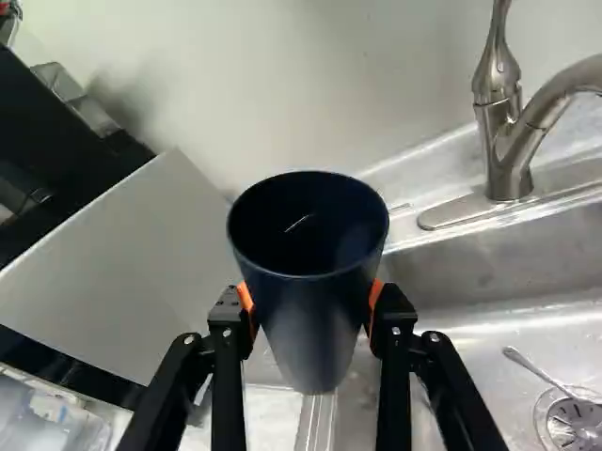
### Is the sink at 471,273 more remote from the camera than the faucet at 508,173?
yes

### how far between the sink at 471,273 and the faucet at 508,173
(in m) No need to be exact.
Best guess: 0.17 m.

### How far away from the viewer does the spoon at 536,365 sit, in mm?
Estimated at 345 mm.

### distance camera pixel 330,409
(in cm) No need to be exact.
Roughly 27 cm.

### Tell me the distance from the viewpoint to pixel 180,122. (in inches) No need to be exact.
About 18 in.

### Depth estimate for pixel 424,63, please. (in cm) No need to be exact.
34 cm from the camera.

